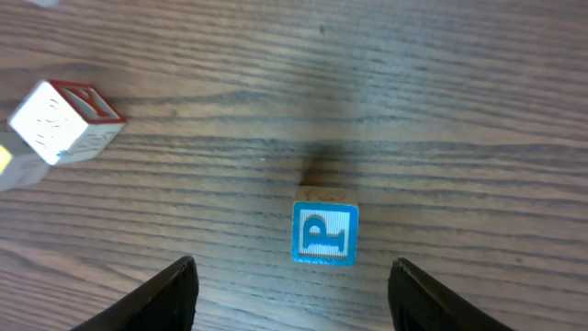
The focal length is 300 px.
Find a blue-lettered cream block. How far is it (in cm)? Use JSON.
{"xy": [325, 214], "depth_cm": 13.1}
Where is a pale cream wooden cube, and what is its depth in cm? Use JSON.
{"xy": [64, 119], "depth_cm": 14.0}
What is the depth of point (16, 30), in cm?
16.7
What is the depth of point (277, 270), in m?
0.173
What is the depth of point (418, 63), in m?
0.146
